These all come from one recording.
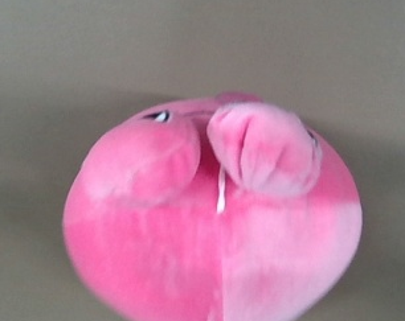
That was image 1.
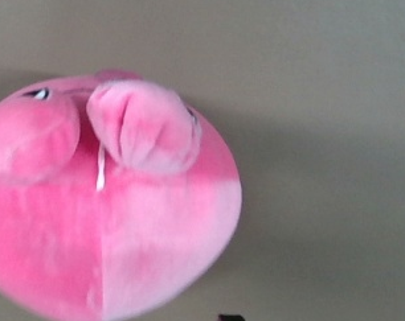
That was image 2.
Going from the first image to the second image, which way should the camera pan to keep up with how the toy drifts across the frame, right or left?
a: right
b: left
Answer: b
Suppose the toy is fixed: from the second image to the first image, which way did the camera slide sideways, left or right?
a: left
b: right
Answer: a
